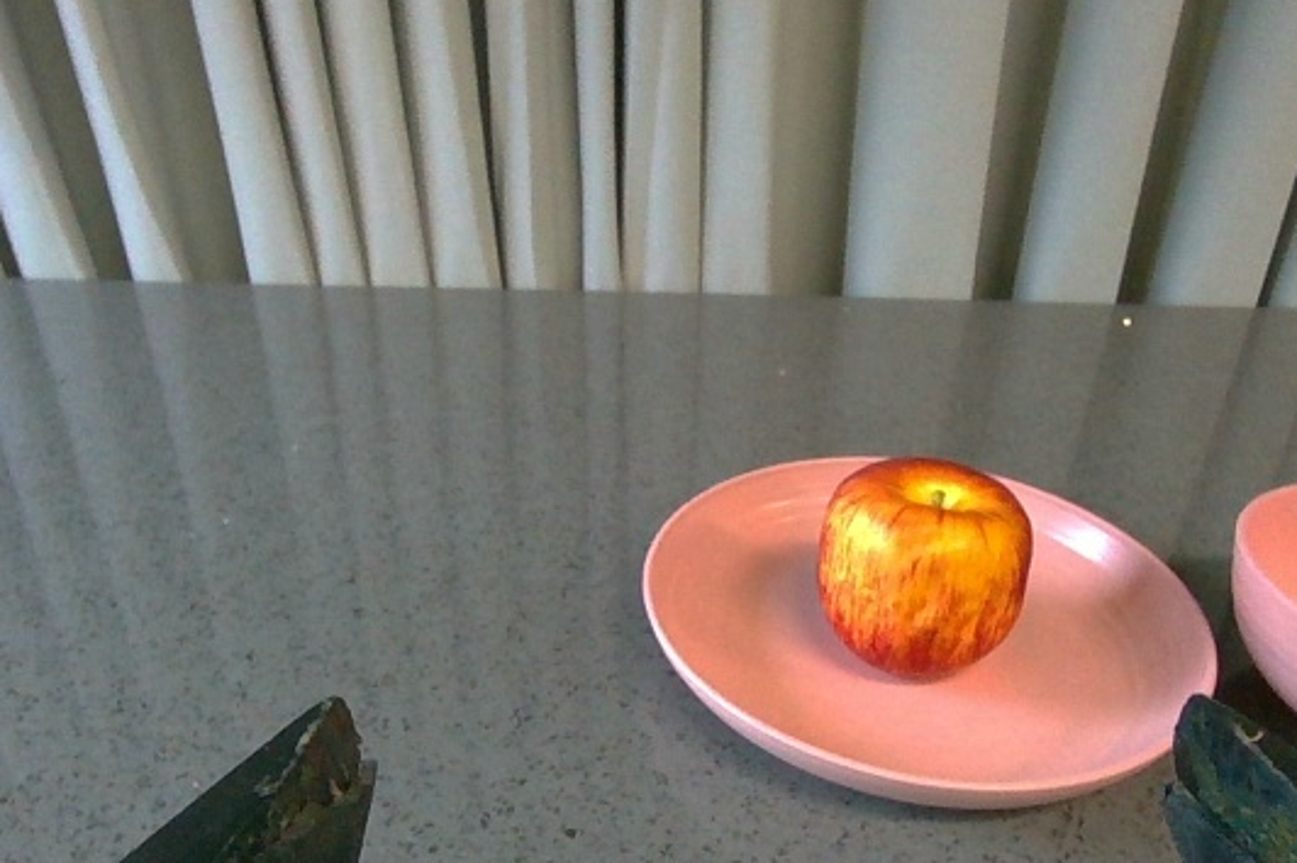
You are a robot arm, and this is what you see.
Teleop here, how wide is the apple so I can set the jaws (meters)? No need to be exact. Reply in plain English. Answer: It's about 0.07 meters across.
What's the distance to the plate from the camera position (meters)? No need to be exact. Reply in plain English. Answer: Around 0.32 meters.
how far the apple located at (925, 539) from the plate located at (1066, 710)
[meters] No need to be exact. Reply in plain English. Answer: Around 0.08 meters.
